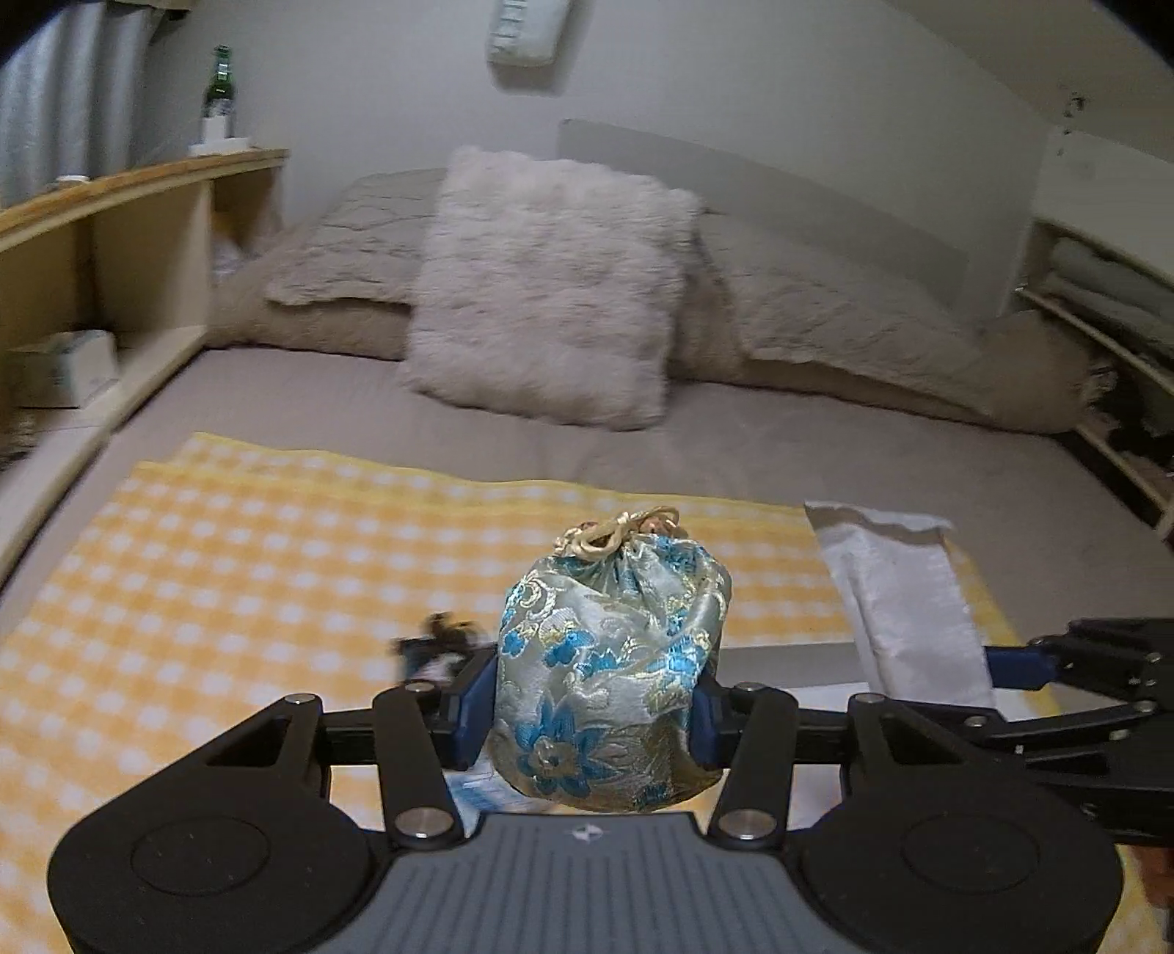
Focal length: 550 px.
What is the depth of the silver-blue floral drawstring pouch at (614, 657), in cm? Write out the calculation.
True span ≈ 5.3 cm
Edge pixels: (499, 650), (715, 664)
Span in the image = √((715 − 499)² + (664 − 650)²) = 216 px
Distance from the camera = focal length × true span ÷ span in the image = 550 × 5.3 ÷ 216 = 13.5 cm
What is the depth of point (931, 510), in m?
0.693
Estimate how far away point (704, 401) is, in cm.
82.8
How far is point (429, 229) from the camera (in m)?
0.644
